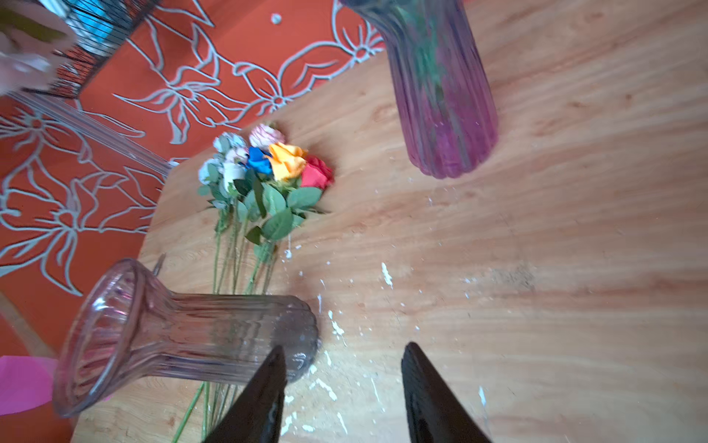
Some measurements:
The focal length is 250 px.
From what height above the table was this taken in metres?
0.293
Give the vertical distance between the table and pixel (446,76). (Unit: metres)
0.127
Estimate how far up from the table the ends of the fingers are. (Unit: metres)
0.201
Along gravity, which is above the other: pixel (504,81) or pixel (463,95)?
pixel (463,95)
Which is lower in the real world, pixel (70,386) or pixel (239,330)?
pixel (239,330)
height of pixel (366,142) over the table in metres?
0.000
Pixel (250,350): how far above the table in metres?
0.101
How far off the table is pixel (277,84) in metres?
0.033
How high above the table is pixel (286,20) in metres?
0.120
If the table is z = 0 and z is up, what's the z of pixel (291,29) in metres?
0.104
